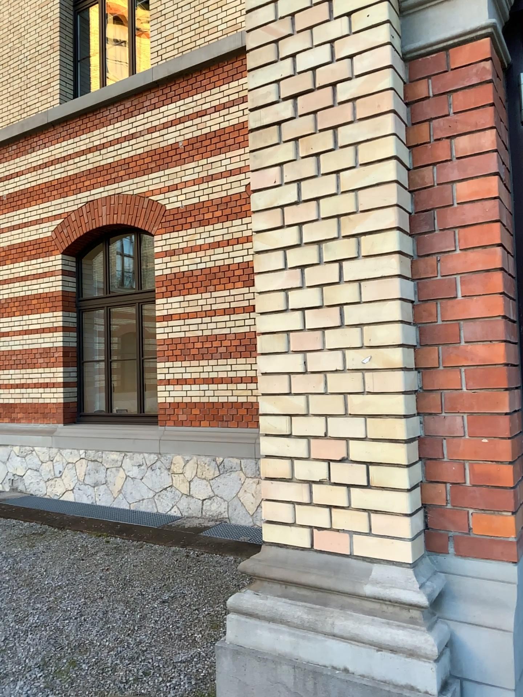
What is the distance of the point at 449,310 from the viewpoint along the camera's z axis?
5.74 ft

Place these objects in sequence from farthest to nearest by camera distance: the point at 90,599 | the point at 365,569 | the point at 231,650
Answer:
1. the point at 90,599
2. the point at 231,650
3. the point at 365,569

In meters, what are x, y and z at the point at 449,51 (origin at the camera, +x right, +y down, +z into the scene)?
(0.58, -0.89, 1.79)

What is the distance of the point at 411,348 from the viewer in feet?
5.78

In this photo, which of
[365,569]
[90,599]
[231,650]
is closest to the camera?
[365,569]

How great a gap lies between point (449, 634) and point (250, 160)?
63.2 inches

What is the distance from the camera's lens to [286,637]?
68.8 inches

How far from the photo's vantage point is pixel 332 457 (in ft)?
5.89

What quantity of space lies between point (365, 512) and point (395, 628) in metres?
0.32

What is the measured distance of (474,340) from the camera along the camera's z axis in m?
1.71

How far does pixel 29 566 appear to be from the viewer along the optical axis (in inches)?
189

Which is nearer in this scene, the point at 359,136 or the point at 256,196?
the point at 359,136

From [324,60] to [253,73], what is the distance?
28cm

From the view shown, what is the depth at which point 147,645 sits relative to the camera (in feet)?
11.5

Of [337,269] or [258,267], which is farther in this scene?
[258,267]

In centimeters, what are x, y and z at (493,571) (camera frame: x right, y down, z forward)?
(66, 65, 163)

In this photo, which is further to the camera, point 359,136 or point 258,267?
point 258,267

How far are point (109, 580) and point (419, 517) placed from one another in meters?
3.49

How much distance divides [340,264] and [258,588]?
107 centimetres

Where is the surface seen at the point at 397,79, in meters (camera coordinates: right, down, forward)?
(0.44, -0.83, 1.84)

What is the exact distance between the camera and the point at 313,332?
1.85 metres

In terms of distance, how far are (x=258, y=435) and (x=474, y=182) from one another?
3.43 feet

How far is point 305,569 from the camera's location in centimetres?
179
